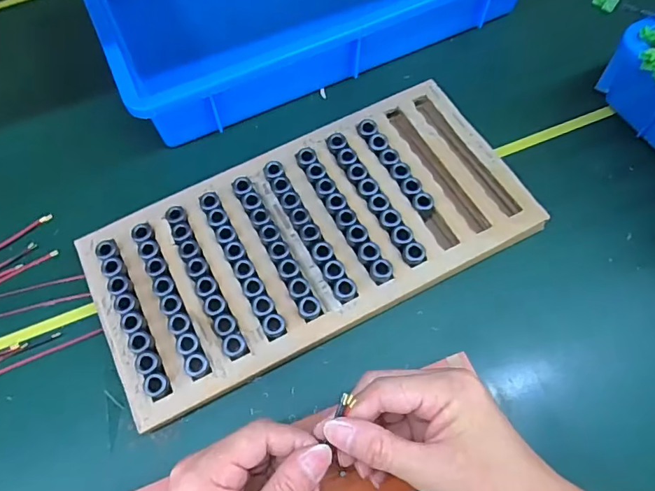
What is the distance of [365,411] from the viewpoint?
11.17 inches

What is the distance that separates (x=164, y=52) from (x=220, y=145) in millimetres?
141

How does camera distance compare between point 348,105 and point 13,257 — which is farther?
point 348,105

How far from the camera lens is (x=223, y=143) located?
0.469 meters

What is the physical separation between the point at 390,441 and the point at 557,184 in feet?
0.953

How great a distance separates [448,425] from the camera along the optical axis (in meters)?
0.271

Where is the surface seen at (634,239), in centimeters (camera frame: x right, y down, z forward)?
(25.5, -0.5, 41.0)

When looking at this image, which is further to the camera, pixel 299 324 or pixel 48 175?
pixel 48 175

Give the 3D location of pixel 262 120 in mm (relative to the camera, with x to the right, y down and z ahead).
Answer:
(-66, -127, 481)

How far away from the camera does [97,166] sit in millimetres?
463

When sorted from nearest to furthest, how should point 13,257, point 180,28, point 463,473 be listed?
1. point 463,473
2. point 13,257
3. point 180,28

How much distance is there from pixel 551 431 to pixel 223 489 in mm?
234

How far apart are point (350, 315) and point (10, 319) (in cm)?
28.8

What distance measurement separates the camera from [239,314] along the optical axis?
0.365 meters

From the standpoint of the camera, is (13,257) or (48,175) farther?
(48,175)

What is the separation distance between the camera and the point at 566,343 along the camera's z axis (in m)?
0.380

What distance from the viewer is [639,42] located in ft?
1.321

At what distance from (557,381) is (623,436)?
0.053 meters

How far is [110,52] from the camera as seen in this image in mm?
414

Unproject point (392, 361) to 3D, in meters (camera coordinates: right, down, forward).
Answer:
(0.050, 0.091, 0.374)

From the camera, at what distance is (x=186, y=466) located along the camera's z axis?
26.3 cm

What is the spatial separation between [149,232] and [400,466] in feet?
0.863

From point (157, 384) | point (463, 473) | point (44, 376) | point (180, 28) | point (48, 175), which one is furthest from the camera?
point (180, 28)
